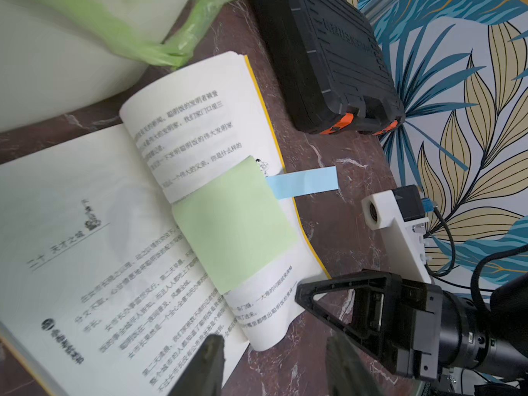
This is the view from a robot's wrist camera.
Input: my fingertips and the pale green sticky note at <230, 217>, less than 200 mm apart? (yes/no)
Output: Yes
Input: Horizontal and vertical move so the jaws point at the light blue paper sticky note at <314, 180>? Give it in mm.
Output: Right: 33 mm / up: 3 mm
Input: how far is the book off the gripper centerline, left or right? Give it in mm.
Output: Left: 142 mm
Input: Going 40 mm along the direction the fingers point: short of the book still? (yes/no)
Output: Yes
Input: At what distance from the camera does the light blue paper sticky note at <314, 180> appear? Give it in mm.
Output: Approximately 212 mm
